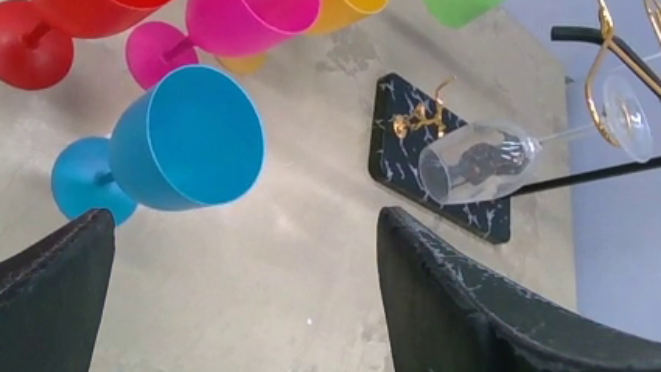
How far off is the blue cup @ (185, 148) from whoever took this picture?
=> 0.421 m
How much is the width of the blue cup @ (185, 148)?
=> 0.070 m
